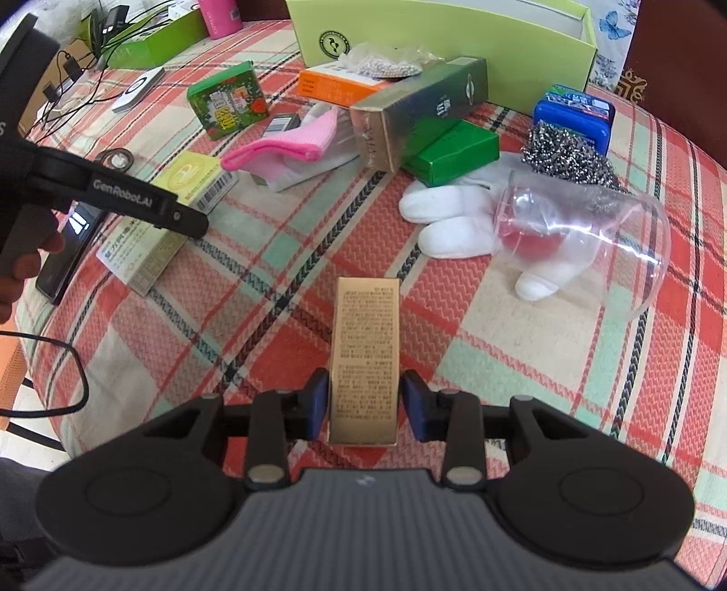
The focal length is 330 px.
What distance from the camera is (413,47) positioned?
0.233 metres

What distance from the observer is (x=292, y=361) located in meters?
0.176

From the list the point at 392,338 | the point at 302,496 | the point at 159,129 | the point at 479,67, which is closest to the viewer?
the point at 302,496

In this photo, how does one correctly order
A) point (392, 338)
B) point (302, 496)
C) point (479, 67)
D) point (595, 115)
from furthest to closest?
point (479, 67) > point (595, 115) > point (392, 338) > point (302, 496)

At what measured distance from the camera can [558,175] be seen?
16.1 centimetres

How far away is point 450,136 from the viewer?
0.646 ft

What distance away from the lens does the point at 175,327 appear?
192 millimetres

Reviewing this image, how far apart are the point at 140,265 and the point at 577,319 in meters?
0.275

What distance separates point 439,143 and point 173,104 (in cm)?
34.5

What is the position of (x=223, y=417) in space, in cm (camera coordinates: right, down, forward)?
(-3.8, 3.3, 8.2)

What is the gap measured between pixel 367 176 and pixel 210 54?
40.6 centimetres

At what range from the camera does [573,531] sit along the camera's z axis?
0.117 ft

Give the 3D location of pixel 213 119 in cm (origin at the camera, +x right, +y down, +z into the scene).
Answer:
(-13.6, -15.9, 25.5)

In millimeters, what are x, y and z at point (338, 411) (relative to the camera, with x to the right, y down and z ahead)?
(-10, 44, 121)

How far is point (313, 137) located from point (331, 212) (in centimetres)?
5.2

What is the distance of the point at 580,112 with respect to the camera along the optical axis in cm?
16.3

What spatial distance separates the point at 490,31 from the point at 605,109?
103 mm

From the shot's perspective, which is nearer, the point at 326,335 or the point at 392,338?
the point at 392,338

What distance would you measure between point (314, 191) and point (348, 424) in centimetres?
16.2

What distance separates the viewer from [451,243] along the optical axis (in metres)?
0.185

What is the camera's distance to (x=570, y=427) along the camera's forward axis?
6.8 cm

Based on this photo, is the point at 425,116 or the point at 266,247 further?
the point at 266,247

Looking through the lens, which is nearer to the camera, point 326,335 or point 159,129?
point 326,335
